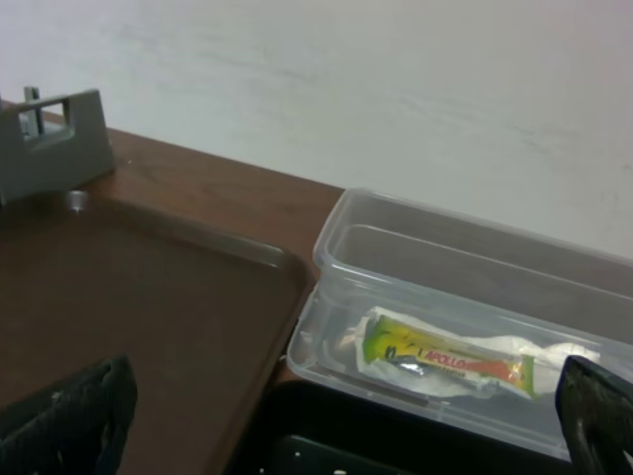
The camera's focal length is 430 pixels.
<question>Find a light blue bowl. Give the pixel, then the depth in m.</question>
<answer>No light blue bowl in view, so I can't say.</answer>
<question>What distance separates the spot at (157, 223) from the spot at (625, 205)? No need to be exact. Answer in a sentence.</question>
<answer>The 3D distance between the spot at (157, 223) and the spot at (625, 205) comes to 0.58 metres.</answer>
